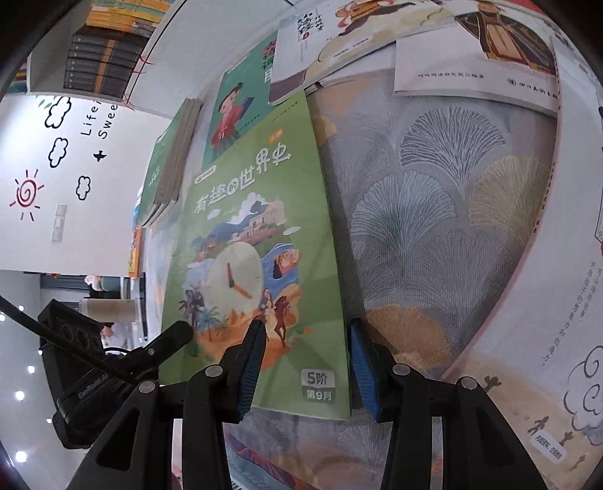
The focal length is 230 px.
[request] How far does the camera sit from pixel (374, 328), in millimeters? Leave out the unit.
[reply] 105
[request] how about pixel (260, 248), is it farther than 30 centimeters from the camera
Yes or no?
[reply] No.
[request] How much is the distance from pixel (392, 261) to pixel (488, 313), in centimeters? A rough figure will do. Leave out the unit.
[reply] 5
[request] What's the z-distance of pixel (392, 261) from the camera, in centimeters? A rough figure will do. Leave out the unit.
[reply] 10
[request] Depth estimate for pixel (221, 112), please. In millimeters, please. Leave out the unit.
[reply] 233
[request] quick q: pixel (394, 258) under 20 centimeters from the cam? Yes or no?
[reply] Yes.
